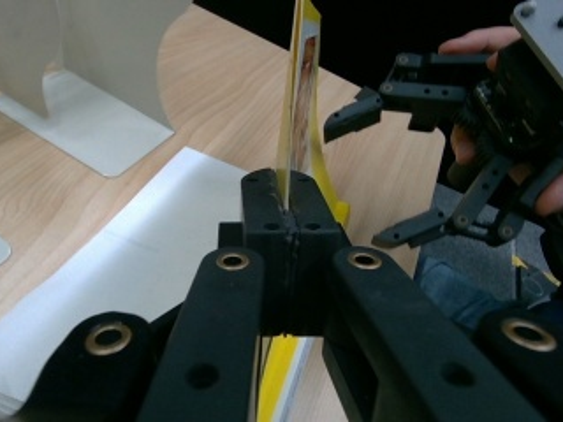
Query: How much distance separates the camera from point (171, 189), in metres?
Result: Roughly 0.303 metres.
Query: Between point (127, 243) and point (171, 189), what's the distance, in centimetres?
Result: My estimate is 6.4 centimetres.
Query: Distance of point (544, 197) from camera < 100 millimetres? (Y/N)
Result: N
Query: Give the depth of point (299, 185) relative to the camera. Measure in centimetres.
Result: Estimated at 12.2 centimetres.
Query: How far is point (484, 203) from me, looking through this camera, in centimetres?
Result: It's roughly 21.9 centimetres from the lens.
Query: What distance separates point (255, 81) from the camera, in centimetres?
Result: That's 45.4 centimetres.
